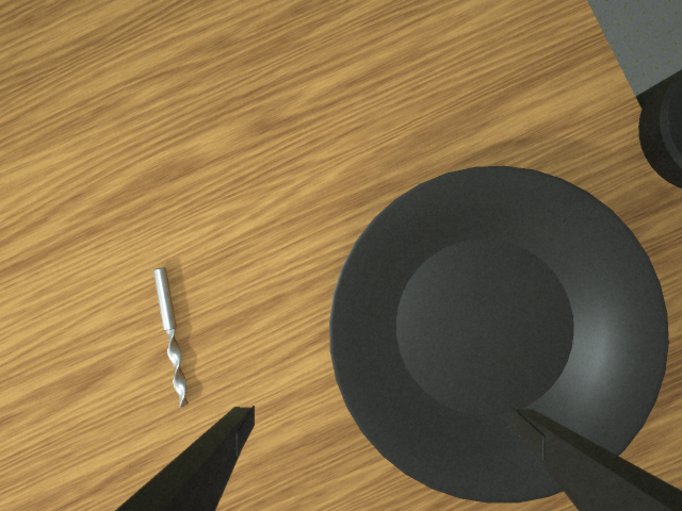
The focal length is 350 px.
The planar move that aligns the end effector with the plate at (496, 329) is 9.1 centimetres to the right and 1.1 centimetres up.
Aligning the claw with the spot at (114, 431) in the tool frame takes 18.2 centimetres to the left and 6.5 centimetres down.
Distance from the claw tips to the drill bit is estimated at 17.7 centimetres.
Before approaching the spot at (485, 245), the arm must first move 8.4 centimetres to the right and 7.0 centimetres up.
